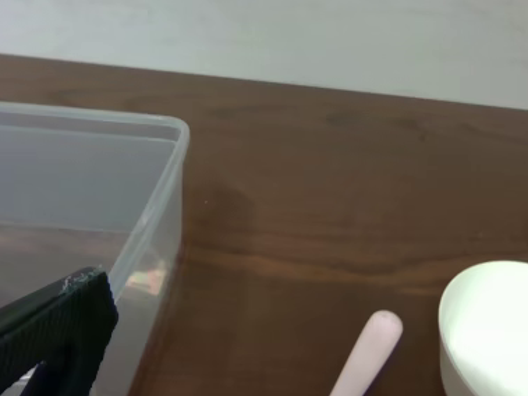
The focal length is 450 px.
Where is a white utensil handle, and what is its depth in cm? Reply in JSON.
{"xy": [367, 346], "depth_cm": 27.3}
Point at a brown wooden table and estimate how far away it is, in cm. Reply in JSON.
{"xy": [367, 176], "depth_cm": 44.6}
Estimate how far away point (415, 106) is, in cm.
59.7
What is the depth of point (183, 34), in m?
0.575
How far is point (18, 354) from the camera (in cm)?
6.9
